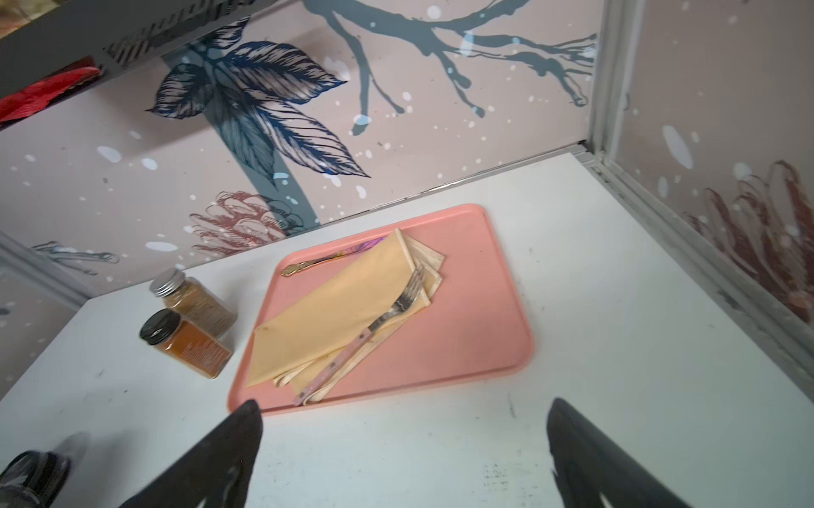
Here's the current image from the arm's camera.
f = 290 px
The lateral correction needed for the lid at column 162, row 323 is to the left.
The forward distance from the fingertips along the approach axis to the lid at column 162, row 323 is 212 millimetres.
